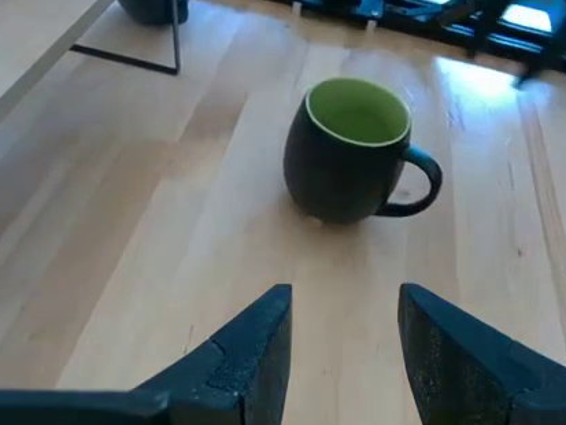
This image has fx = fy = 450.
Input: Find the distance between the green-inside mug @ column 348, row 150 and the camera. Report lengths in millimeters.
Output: 320 millimeters
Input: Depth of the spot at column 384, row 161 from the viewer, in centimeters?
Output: 33.0 centimeters
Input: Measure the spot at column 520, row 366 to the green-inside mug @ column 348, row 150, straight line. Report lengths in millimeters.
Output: 266 millimeters
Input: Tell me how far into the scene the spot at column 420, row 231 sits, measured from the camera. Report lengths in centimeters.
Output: 41.4 centimeters
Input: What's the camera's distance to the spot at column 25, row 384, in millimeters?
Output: 295 millimeters
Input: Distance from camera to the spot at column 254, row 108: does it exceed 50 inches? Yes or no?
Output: no
